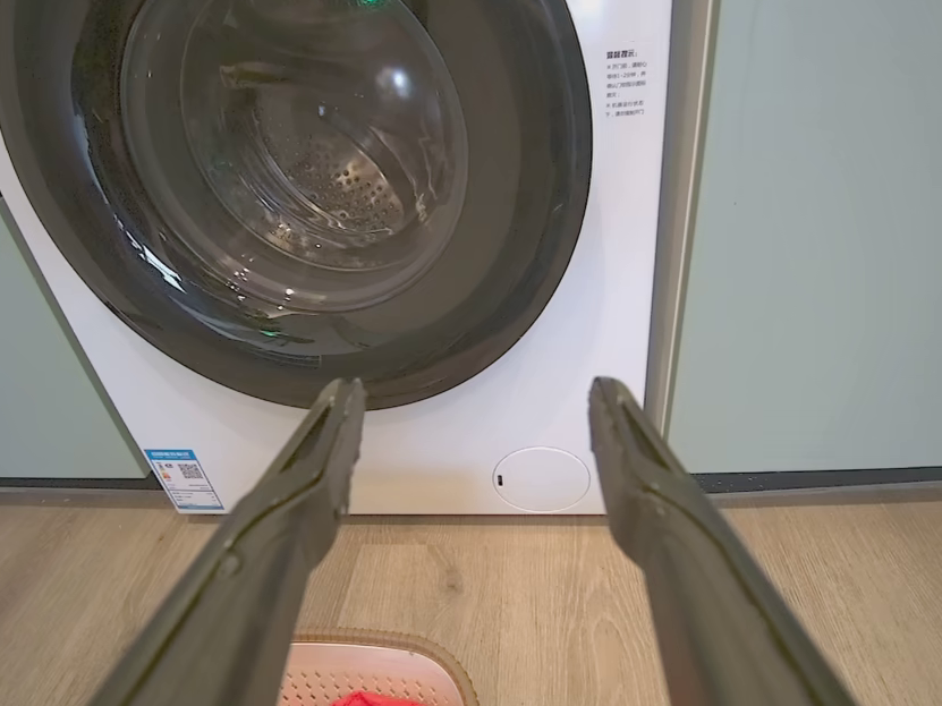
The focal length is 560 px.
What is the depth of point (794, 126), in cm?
46.4
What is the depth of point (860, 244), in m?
0.511
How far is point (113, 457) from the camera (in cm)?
72.6
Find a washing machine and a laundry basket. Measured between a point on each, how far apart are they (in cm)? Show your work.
Washing machine: at (308, 96), depth ≈ 48.4 cm
Laundry basket: at (395, 665), depth ≈ 45.5 cm
Offset in the image plane ≈ 48.3 cm
Depth offset = 48.4 - 45.5 = 2.9 cm
Straight-line distance = √(offset in the image plane² + depth offset²) = √(48.3² + 2.9²) = 48.4 cm
